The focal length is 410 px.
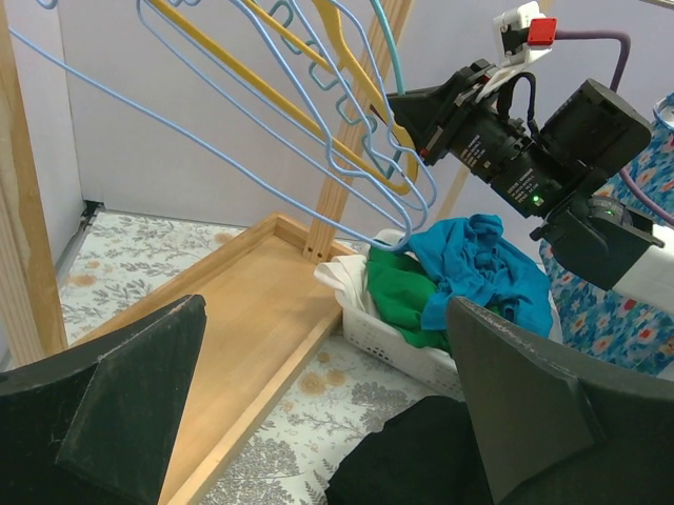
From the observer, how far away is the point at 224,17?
65.0cm

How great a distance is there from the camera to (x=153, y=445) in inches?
4.24

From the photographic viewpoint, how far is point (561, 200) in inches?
14.37

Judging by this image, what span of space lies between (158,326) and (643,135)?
37.6 centimetres

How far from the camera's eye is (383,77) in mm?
608

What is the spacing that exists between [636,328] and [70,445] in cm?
62.1

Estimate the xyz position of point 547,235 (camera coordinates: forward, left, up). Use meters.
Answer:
(0.369, -0.197, 0.019)

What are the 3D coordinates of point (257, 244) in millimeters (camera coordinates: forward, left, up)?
(814, 140, 23)

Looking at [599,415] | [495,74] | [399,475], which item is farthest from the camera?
[399,475]

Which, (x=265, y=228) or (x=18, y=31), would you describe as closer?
(x=18, y=31)

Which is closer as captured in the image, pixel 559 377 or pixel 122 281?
pixel 559 377

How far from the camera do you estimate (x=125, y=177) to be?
2.591 feet

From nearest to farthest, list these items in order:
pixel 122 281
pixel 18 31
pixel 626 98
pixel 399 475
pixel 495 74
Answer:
pixel 495 74 < pixel 399 475 < pixel 18 31 < pixel 122 281 < pixel 626 98

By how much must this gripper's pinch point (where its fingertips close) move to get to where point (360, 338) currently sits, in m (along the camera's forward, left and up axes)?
(0.501, -0.052, -0.111)

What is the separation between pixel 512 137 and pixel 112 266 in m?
0.629

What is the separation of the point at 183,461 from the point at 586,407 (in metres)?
0.502

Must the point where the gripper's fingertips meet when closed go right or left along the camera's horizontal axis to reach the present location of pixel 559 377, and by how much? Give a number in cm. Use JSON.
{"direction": "right", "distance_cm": 4.5}

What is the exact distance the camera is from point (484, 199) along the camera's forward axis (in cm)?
91.2

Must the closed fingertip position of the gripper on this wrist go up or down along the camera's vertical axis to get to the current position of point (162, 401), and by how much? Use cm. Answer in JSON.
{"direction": "down", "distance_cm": 2.2}

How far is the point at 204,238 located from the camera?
806mm

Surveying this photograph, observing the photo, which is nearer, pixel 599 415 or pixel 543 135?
pixel 599 415

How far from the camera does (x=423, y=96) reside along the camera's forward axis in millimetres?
400

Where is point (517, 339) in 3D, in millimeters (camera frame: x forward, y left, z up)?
(100, -46, -20)

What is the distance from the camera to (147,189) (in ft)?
2.661

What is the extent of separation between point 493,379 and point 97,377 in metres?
0.094

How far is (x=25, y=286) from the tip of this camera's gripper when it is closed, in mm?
201

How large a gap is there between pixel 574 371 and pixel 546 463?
0.020 meters
